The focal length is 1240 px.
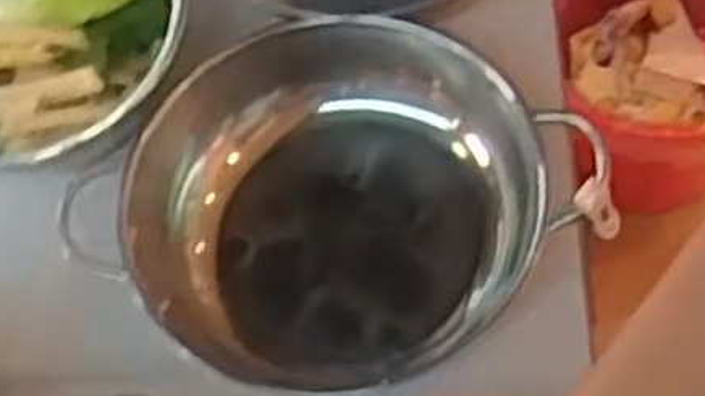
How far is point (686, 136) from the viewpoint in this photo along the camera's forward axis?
1.464 meters

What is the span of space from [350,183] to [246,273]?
0.108 metres

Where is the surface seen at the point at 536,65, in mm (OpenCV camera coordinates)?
(149, -108, 1005)

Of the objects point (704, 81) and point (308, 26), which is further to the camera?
point (704, 81)

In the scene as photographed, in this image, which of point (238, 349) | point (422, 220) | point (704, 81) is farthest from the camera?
point (704, 81)

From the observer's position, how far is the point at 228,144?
0.894 metres

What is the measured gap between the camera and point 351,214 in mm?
952

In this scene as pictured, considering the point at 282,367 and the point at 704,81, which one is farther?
the point at 704,81

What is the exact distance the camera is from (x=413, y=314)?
922 mm

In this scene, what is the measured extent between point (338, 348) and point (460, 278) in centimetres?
11.0

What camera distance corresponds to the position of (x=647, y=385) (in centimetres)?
53.1

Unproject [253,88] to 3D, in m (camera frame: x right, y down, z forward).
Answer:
(-0.072, -0.081, 0.923)

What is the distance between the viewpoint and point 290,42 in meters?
0.939

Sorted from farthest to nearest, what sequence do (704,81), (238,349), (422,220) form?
(704,81) → (422,220) → (238,349)

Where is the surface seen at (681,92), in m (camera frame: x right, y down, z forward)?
(0.435, -0.139, 1.619)

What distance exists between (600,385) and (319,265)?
416 millimetres

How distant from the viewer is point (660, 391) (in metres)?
0.530

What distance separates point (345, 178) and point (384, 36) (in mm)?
118

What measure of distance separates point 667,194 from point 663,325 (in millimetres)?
1180

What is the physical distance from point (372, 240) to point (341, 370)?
0.113 metres

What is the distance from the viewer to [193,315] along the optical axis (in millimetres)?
862

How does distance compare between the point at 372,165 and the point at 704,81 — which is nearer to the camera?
the point at 372,165

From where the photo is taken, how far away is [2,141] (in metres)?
0.948
